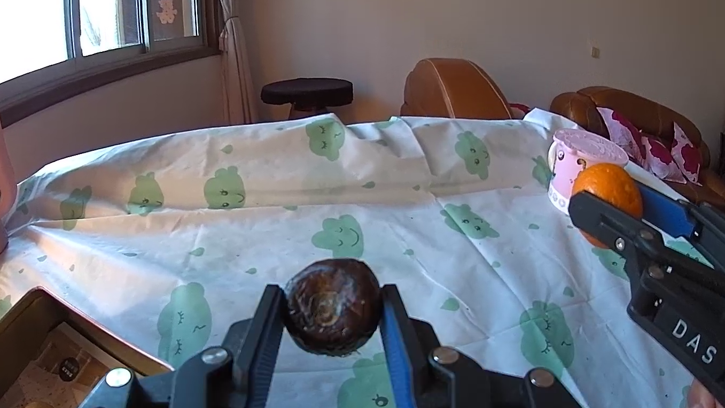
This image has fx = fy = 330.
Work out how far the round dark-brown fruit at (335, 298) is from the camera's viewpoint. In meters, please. 0.11 meters
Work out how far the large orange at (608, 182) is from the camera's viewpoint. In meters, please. 0.12 meters
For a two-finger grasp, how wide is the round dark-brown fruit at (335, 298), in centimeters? 3 centimeters
